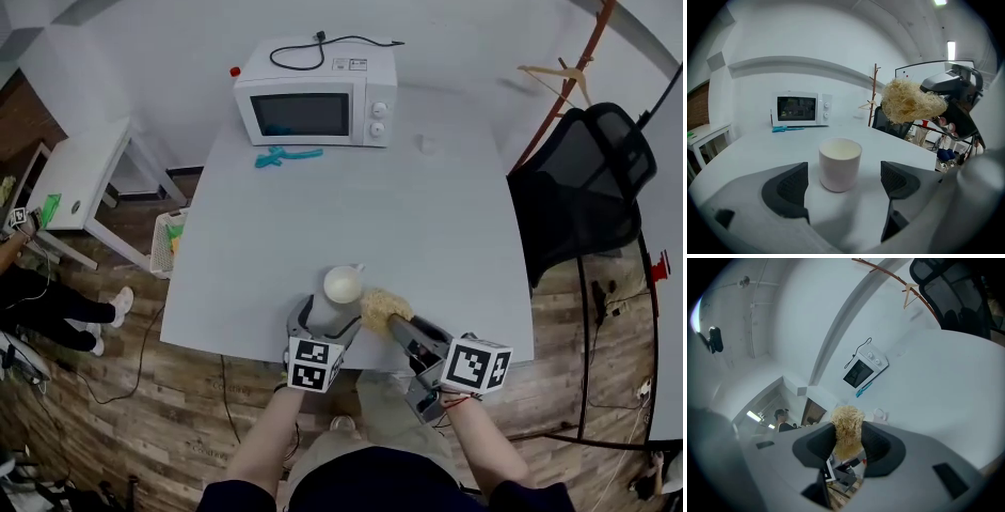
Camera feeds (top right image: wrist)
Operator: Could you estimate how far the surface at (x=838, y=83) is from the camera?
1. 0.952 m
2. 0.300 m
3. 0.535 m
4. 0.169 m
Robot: 1
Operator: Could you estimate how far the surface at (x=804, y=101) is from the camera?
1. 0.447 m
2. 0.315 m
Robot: 1
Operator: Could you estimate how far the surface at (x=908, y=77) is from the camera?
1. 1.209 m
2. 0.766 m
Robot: 2
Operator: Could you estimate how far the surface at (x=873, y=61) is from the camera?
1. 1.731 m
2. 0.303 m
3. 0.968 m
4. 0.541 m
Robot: 3
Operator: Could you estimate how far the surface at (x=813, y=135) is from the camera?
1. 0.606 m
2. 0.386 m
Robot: 2
